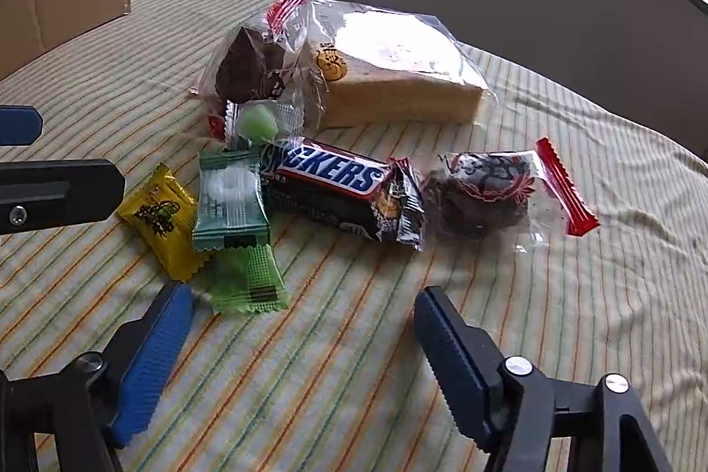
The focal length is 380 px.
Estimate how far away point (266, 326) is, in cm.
11.4
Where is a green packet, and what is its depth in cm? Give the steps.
Location: (231, 217)
Edge pixels: (198, 201), (262, 199)
Size in the image = √((262 − 198)² + (201 − 199)²) = 64 px
Real size ≈ 2.3 cm
Distance from the camera = focal length × real size ÷ size in the image = 380 × 2.3 ÷ 64 = 13.7 cm
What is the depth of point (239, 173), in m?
0.138
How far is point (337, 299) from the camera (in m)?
0.123
